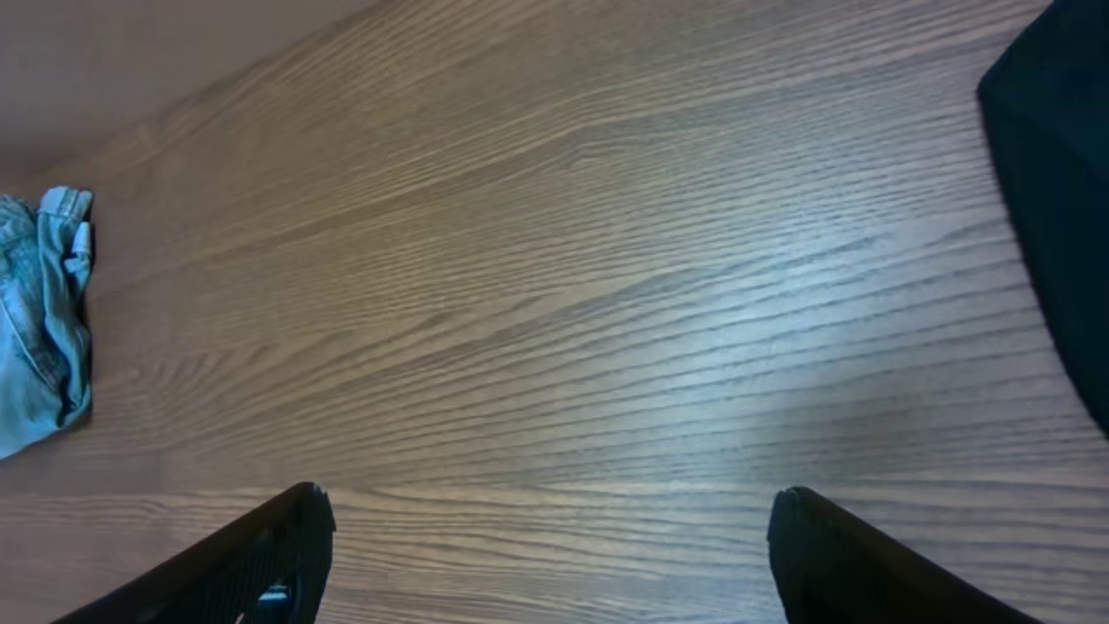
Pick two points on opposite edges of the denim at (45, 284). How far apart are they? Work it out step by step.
Actual size ≈ 25.2 cm
Endpoints: (45, 195), (45, 435)
Size in pixels = 435 - 195 = 240 px
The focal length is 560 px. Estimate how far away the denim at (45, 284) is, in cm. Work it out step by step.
Distance from the camera = focal length * actual size / size in pixels = 560 * 25.2 / 240 = 58.8 cm
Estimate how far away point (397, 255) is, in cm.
41.9
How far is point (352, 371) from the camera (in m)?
0.430
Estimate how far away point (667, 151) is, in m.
0.335
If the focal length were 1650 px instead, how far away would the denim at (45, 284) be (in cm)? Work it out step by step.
Distance from the camera = focal length * actual size / size in pixels = 1650 * 25.2 / 240 = 173.2 cm
